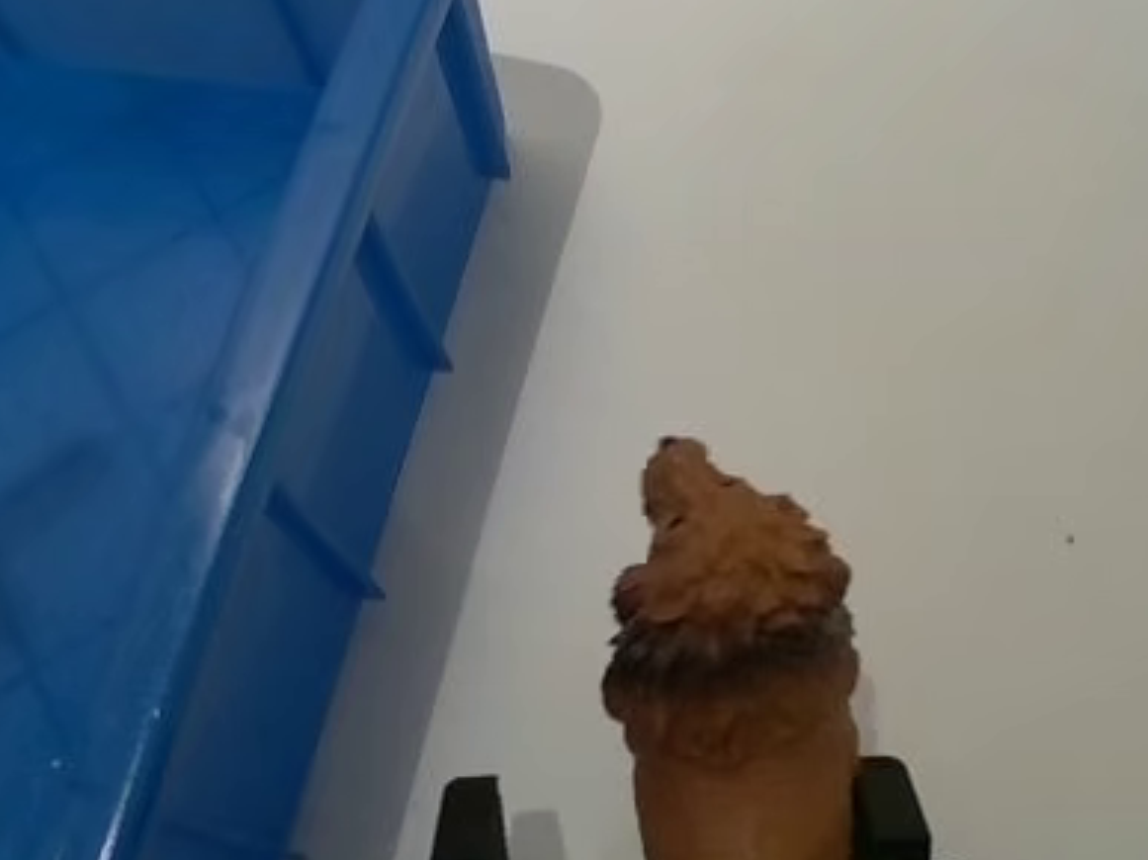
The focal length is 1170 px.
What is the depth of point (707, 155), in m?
0.247
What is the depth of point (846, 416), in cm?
22.2
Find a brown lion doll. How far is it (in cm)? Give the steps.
Location: (728, 680)
Endpoints: (630, 747), (858, 747)
Span in the image = 858 - 630 = 228 px
Physical span ~ 3.1 cm
Depth = focal length * physical span / span in the image = 1170 * 3.1 / 228 = 15.9 cm
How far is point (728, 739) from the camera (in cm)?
15.3
